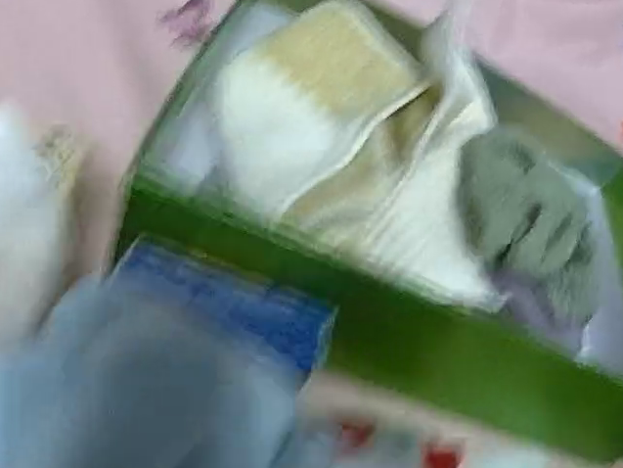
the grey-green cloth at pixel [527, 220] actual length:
8.9 centimeters.
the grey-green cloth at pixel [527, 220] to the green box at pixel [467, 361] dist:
7.2 centimeters.
